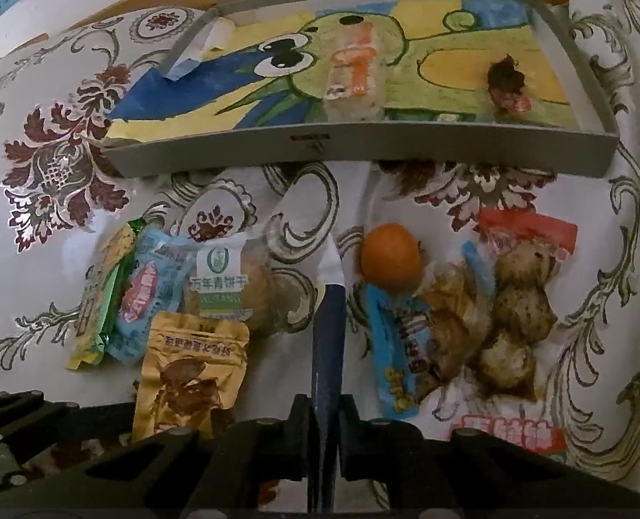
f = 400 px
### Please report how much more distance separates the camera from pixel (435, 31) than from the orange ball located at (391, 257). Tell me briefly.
Depth difference is 113 millimetres.

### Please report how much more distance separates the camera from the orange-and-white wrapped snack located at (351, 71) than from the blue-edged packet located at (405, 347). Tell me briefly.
Depth difference is 53 millimetres.

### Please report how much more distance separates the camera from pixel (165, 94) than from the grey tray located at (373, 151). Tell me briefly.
Depth difference is 90 millimetres.

